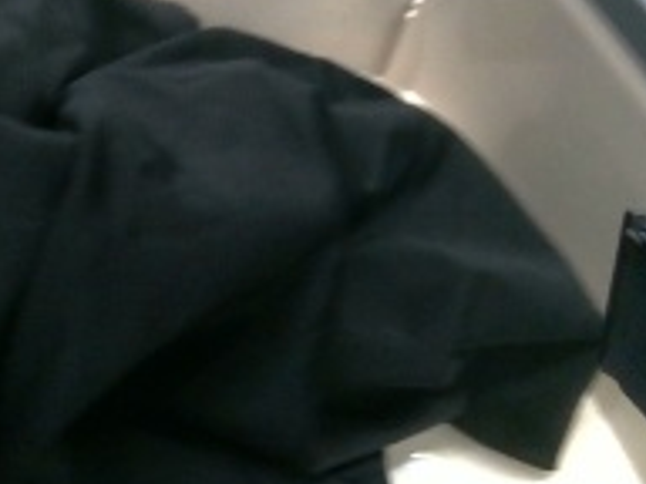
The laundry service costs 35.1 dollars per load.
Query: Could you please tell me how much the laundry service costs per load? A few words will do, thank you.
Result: 35.1 dollars per load
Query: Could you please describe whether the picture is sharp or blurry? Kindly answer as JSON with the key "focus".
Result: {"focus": "blurry"}
Query: I need to know: is point 526,52 over 40 centimetres from the camera? Write 1 for yes and 0 for no.
Result: 0
Query: what is distance of the cloth at 274,384 to the camera
Give it in cm.
Result: 15.1 centimetres
Query: what's the real distance point 159,173 to the cloth at 274,384
Give it in cm.
Result: 4.9 centimetres
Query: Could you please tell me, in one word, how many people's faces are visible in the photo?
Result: Zero
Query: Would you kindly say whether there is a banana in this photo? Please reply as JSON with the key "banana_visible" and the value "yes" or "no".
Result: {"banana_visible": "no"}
Query: Depth reading at point 533,448? Give it in cm.
Result: 19.9 centimetres
